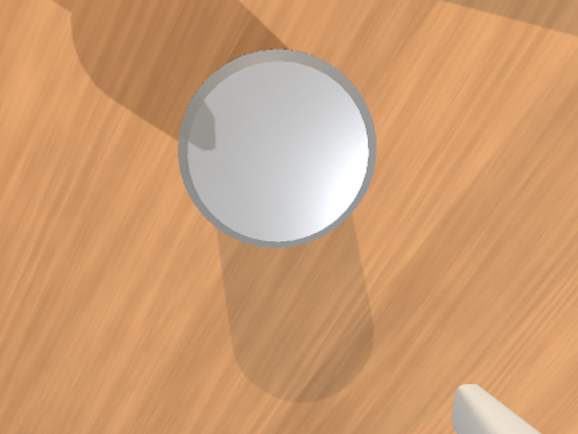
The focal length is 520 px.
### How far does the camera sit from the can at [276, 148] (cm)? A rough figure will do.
19 cm

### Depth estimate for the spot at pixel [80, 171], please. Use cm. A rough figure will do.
29 cm

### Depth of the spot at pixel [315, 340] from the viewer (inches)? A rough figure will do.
13 in

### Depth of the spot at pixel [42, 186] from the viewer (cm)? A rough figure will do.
29 cm

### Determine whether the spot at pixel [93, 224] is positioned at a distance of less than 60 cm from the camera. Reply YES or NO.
YES

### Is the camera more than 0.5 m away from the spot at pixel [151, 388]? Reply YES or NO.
NO

